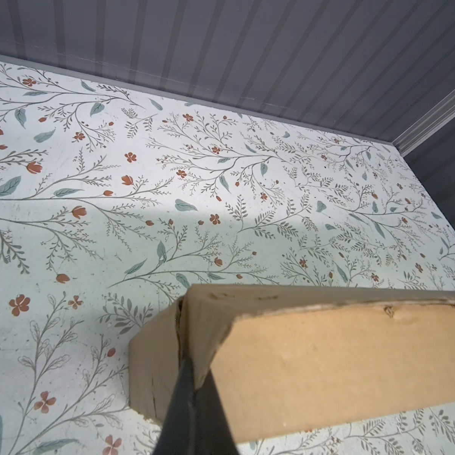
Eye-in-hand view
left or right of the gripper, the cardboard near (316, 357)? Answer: Right.
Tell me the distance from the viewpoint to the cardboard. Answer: 11.1 cm.
